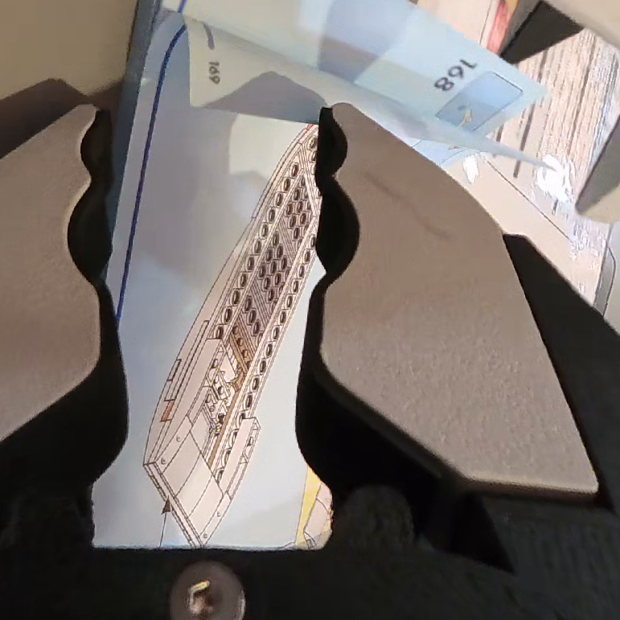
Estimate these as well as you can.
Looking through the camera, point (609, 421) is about 77 millimeters away.
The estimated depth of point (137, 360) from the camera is 161 millimeters.
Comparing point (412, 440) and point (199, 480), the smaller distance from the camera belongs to point (412, 440).
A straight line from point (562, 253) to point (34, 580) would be 384 millimeters long.
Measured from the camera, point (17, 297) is 80 millimeters away.
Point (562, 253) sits 397 millimeters from the camera.
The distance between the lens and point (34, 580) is 55 millimeters.
